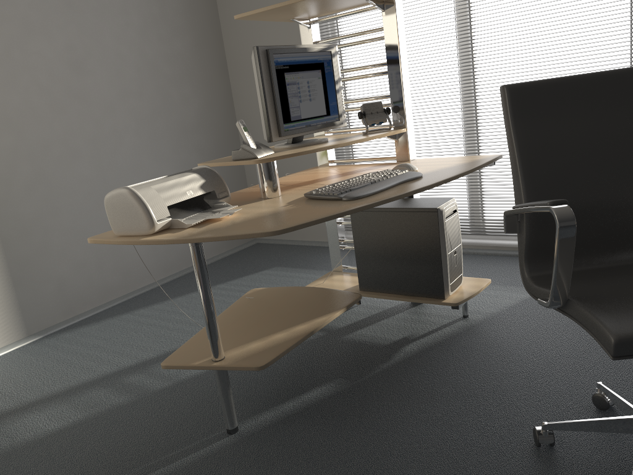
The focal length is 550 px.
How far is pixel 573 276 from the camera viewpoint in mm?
1565

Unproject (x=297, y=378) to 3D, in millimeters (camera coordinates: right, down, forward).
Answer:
(-79, 571, 2228)

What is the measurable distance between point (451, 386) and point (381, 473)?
528 millimetres

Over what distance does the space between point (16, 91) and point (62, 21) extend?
51 centimetres

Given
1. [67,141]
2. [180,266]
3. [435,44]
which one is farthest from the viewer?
[180,266]

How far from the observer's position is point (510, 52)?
321cm

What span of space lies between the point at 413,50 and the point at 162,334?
88.6 inches

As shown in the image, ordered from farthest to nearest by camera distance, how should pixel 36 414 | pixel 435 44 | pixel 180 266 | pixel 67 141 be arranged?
1. pixel 180 266
2. pixel 435 44
3. pixel 67 141
4. pixel 36 414

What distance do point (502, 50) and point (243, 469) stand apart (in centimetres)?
272

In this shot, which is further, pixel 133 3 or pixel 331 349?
pixel 133 3

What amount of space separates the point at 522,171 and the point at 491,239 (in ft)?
6.81

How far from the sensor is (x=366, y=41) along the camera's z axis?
2.60 m

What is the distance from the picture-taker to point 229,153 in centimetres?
426

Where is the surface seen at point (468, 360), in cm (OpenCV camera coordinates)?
(61, 49, 218)

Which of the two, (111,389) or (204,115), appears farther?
(204,115)

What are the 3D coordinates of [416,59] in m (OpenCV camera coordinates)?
(0.63, -1.11, 3.41)

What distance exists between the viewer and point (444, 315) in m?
2.62

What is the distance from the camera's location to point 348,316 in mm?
2772

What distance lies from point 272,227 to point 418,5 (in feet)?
7.95

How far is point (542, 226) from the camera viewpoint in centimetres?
155

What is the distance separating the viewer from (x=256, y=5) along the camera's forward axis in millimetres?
3903

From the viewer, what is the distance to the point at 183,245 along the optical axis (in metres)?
3.92

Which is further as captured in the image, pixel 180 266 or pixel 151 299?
pixel 180 266
